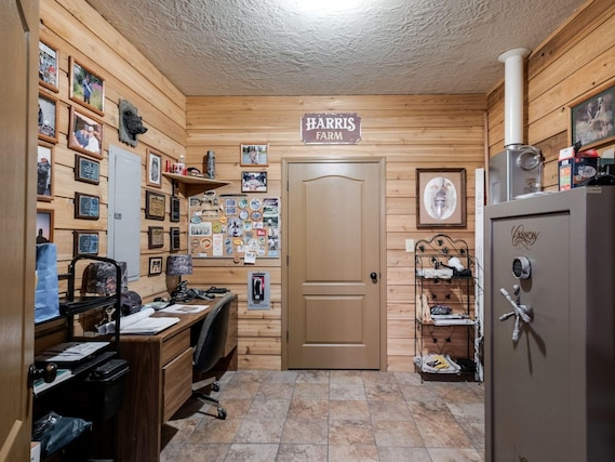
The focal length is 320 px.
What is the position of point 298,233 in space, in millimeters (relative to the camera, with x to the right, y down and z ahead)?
(-78, 21, 3191)

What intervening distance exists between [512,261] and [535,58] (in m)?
1.83

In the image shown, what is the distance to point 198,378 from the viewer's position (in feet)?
10.00

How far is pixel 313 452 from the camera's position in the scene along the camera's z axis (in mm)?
1994

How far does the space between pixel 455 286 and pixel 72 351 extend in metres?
2.93

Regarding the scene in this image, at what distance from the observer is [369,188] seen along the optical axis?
10.3ft

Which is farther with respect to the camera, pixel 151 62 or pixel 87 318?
pixel 151 62

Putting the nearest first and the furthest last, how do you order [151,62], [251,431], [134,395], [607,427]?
[607,427]
[134,395]
[251,431]
[151,62]

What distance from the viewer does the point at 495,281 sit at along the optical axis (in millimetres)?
1544

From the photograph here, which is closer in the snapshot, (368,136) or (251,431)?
(251,431)

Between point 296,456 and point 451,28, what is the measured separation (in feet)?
9.51

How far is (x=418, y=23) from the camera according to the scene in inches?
81.2

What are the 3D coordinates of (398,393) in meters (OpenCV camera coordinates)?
(0.77, 1.37, 2.70)

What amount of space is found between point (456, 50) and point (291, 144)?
1601 millimetres

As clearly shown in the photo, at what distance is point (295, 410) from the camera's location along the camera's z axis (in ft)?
8.08

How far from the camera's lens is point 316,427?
2240 mm

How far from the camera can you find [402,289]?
10.2 feet

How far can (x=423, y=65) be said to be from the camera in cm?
258

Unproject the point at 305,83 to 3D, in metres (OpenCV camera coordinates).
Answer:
(-0.01, -1.33, 2.94)

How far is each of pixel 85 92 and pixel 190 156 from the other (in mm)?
1316

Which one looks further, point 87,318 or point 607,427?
point 87,318

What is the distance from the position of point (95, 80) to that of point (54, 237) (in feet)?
3.29

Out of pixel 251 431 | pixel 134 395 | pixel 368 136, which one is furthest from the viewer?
pixel 368 136
